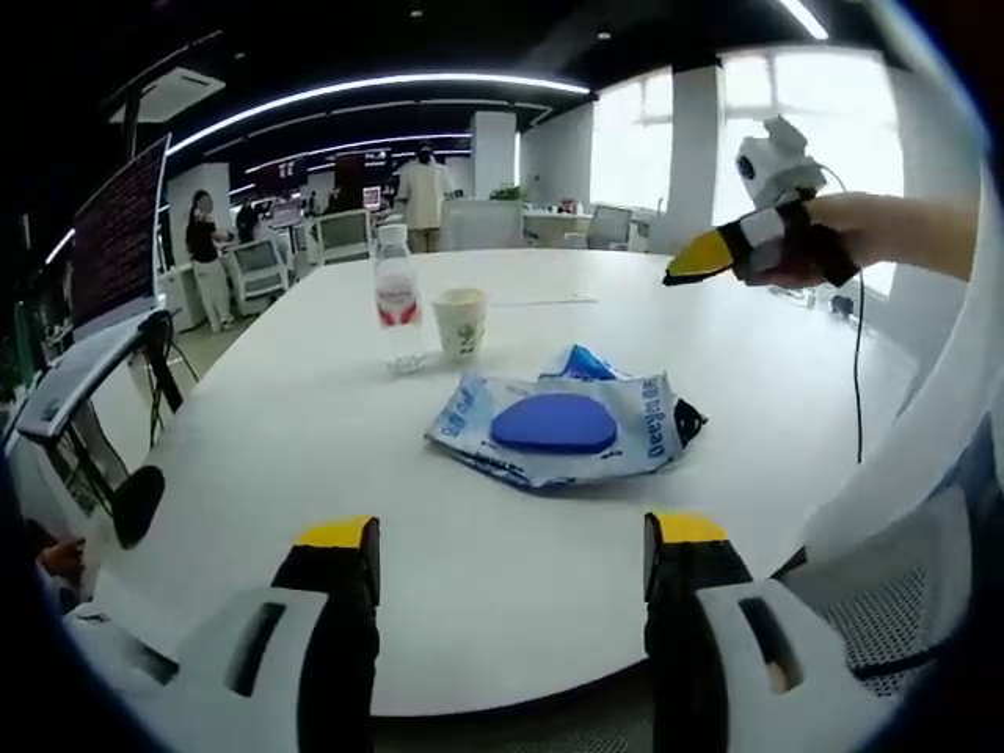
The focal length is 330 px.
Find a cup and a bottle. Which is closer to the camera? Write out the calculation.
Cup: pixel (458, 309), depth ≈ 37.8 cm
Bottle: pixel (396, 283), depth ≈ 34.0 cm
Depths: 34.0 < 37.8
Closer: bottle
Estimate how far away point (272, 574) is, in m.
0.156
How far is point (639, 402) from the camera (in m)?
0.275
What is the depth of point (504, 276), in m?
0.808
